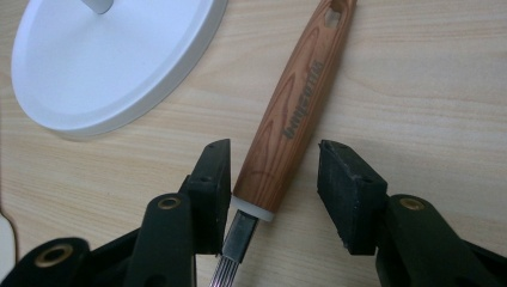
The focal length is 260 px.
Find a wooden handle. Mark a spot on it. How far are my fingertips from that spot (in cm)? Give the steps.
Where the fingertips would meet: at (273, 158), depth ≈ 11.2 cm
Wooden handle: at (293, 111), depth ≈ 11.7 cm
Forward = object depth − fingertip depth = 11.7 − 11.2 = 0.5 cm
Right of the fingertips ≈ 0.9 cm
Down from the fingertips ≈ -2.1 cm
Total distance = √(forward² + right² + down²) = √(0.5² + 0.9² + (-2.1)²) = 2.3 cm
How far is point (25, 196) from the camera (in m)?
0.194
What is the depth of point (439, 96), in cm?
11.3
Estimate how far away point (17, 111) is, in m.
0.227
